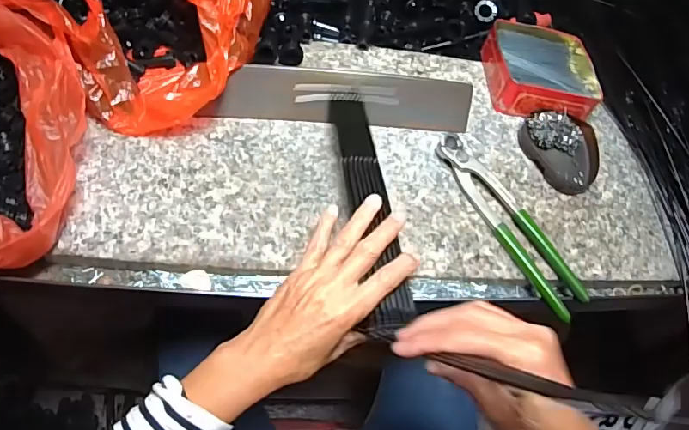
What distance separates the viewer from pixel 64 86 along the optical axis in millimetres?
383

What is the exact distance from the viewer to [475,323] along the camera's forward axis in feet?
0.955

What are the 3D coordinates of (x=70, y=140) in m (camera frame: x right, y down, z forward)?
(-0.223, -0.062, 0.388)

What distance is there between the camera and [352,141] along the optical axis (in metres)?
0.449

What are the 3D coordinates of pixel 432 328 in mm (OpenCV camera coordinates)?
(52, 66, 299)

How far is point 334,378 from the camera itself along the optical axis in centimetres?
105.4

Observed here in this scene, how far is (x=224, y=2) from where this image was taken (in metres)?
0.422

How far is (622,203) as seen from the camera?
1.689 feet

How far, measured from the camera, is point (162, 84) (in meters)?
0.472

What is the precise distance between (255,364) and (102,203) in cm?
19.1

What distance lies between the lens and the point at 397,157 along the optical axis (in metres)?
0.489

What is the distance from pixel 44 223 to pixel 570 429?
38.8cm

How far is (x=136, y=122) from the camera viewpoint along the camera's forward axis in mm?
451

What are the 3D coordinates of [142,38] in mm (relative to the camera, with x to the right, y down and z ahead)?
(-198, -177, 478)

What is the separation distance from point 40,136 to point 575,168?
1.676 feet

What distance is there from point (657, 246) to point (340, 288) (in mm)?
366
